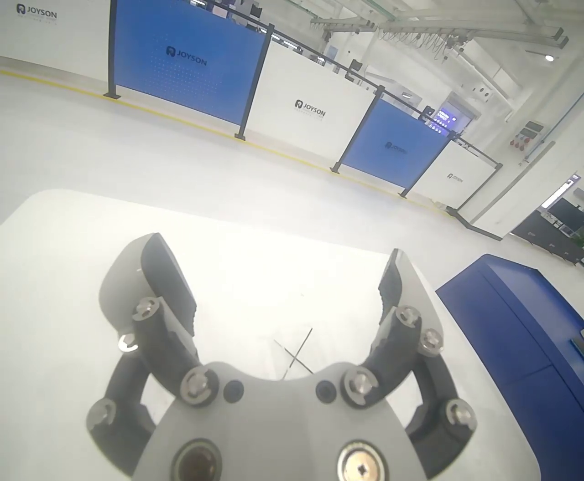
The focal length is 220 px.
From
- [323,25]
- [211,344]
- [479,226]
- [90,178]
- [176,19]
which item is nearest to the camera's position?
[211,344]

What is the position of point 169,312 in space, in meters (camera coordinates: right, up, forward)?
(-0.040, -0.025, 0.076)

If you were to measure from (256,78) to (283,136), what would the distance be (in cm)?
72.8

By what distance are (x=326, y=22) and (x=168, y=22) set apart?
4.239m

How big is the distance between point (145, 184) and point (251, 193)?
80.9cm

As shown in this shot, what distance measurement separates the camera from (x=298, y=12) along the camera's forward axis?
425.8cm

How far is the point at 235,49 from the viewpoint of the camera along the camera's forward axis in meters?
2.065

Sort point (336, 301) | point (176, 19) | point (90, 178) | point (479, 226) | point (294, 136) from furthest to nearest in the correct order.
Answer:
1. point (479, 226)
2. point (294, 136)
3. point (176, 19)
4. point (90, 178)
5. point (336, 301)

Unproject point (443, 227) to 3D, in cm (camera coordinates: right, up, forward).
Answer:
(246.7, 18.8, 329.6)

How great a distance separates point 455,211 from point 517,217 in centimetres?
96.2

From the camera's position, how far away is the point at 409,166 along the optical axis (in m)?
3.255

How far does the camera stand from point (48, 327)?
0.247 m

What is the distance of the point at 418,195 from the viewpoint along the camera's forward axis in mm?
3860

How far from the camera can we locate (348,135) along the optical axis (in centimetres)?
287.5

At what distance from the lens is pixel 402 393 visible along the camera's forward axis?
0.371 meters

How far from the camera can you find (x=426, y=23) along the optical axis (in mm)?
3929

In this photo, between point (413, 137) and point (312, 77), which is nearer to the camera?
point (312, 77)

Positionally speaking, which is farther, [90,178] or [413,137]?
[413,137]

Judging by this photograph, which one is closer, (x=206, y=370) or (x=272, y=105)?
(x=206, y=370)

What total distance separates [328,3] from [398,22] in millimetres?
1506

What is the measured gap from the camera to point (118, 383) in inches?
2.55

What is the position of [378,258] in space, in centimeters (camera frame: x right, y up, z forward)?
(28.8, -5.4, 66.3)

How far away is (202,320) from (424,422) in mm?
324
